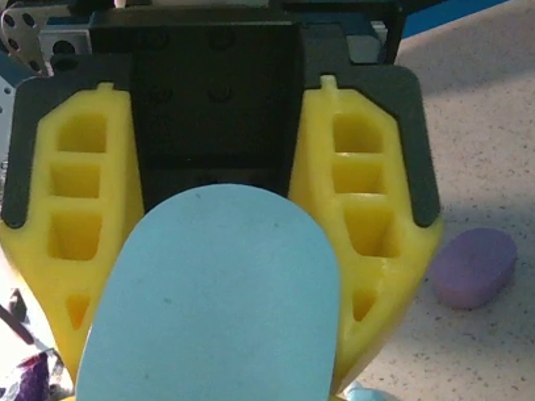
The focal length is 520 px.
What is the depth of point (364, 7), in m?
0.142
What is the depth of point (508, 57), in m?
0.512
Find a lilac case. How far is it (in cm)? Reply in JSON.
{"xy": [473, 266], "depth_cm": 33.3}
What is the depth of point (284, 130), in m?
0.143
